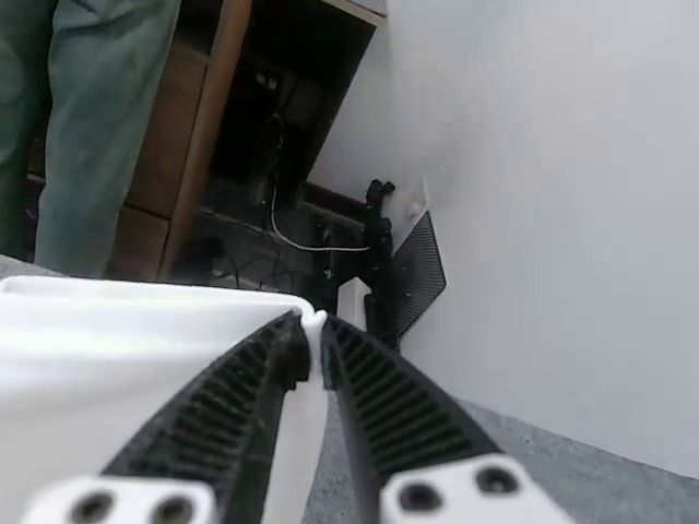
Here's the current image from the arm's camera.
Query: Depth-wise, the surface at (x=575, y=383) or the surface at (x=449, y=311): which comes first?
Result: The surface at (x=575, y=383) sits closer.
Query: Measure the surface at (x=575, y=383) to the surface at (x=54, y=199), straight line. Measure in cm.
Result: It comes to 94.7 centimetres.
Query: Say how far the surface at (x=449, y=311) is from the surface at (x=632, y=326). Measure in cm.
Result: About 50.3 centimetres, straight-line.
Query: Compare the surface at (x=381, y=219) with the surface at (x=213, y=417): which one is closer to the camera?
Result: The surface at (x=213, y=417) is closer.
